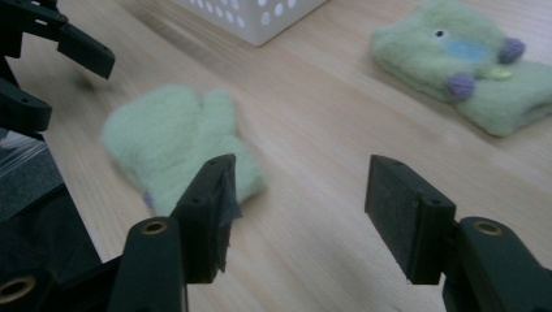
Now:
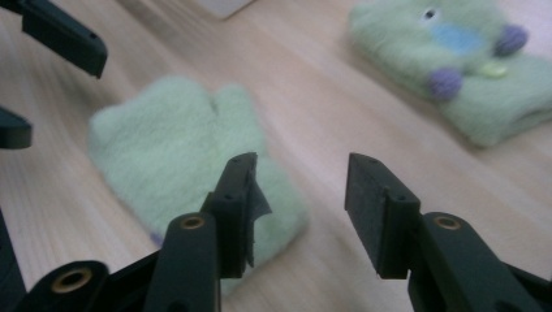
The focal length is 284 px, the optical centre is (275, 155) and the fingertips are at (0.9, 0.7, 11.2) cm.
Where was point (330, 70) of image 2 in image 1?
[357, 83]
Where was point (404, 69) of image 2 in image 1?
[424, 77]
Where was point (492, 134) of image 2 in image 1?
[507, 124]
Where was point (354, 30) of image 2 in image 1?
[378, 48]
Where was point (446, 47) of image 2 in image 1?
[458, 57]
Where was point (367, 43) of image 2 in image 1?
[390, 58]
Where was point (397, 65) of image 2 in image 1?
[418, 74]
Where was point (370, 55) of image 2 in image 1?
[392, 68]
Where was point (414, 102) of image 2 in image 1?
[434, 104]
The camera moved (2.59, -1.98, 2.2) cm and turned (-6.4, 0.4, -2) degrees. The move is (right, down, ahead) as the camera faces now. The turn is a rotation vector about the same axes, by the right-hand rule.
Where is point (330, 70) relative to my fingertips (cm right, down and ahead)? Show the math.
Match in image 1: (357, 83)
Lens distortion: small
With the camera's turn undone = (357, 83) rotated by (6.4, -0.4, 2) degrees = (361, 51)
Disparity in x = 361 - 330 = 31 px
Pixels from centre = 361 - 275 = 86 px
Depth = (focal length * move right - pixels from centre * move ahead) / disparity = (284 * 2.59 - 86 * 2.2) / 31 = (735.56 - 189.2) / 31 = 546.36 / 31 = 17.6 cm
Right of the camera = (x - centre x) * depth / focal length = (330 - 275) * 17.6 / 284 = 3.4 cm
Down from the camera = (y - centre y) * depth / focal length = (70 - 155) * 17.6 / 284 = -5.3 cm
Offset = (right, down, depth) - fingertips = (3.4, -5.3, 17.6) - (0.9, 0.7, 11.2) = (2.5, -6.0, 6.4) cm
Would closing now pinch that exact spot? no
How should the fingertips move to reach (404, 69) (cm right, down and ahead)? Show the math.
Match in image 1: (424, 77)
Lens distortion: small
With the camera's turn undone = (424, 77) rotated by (6.4, -0.4, 2) degrees = (430, 48)
Disparity in x = 430 - 404 = 26 px
Pixels from centre = 430 - 275 = 155 px
Depth = (focal length * move right - pixels from centre * move ahead) / disparity = (284 * 2.59 - 155 * 2.2) / 26 = (735.56 - 341) / 26 = 394.56 / 26 = 15.2 cm
Right of the camera = (x - centre x) * depth / focal length = (404 - 275) * 15.2 / 284 = 6.9 cm
Down from the camera = (y - centre y) * depth / focal length = (69 - 155) * 15.2 / 284 = -4.6 cm
Offset = (right, down, depth) - fingertips = (6.9, -4.6, 15.2) - (0.9, 0.7, 11.2) = (6.0, -5.3, 4.0) cm
Would closing now pinch that exact spot? no
